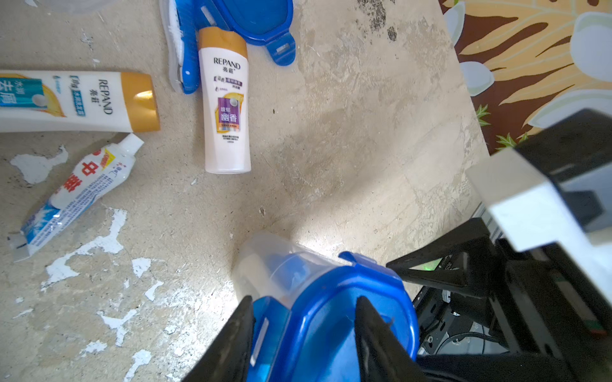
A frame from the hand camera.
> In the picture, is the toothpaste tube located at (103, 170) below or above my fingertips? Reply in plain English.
In the picture, the toothpaste tube located at (103, 170) is above the fingertips.
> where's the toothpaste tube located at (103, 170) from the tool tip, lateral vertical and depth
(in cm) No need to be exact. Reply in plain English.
Roughly 15 cm to the left, 3 cm up and 9 cm forward.
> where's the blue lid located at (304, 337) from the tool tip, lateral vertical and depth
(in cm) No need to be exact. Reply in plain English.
Roughly 0 cm to the right, 0 cm down and 1 cm back.
